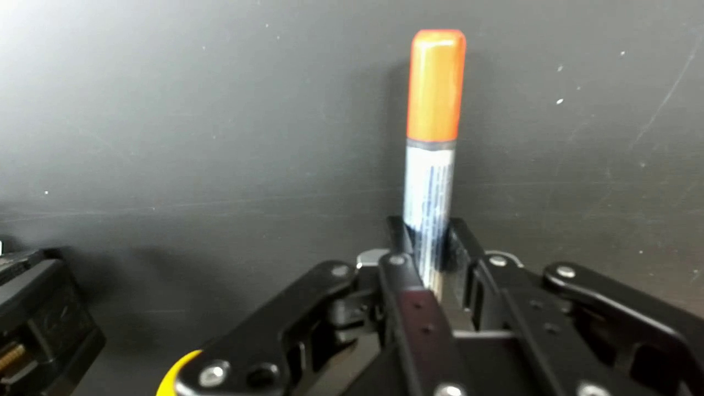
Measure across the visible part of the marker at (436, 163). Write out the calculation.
Actual size ≈ 1.8 cm
Endpoints: (406, 161), (453, 165)
Apparent size = sqrt((453 - 406)^2 + (165 - 161)^2) = 47 px
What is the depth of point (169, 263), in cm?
20.5
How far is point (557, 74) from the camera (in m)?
0.166
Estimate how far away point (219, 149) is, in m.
0.183
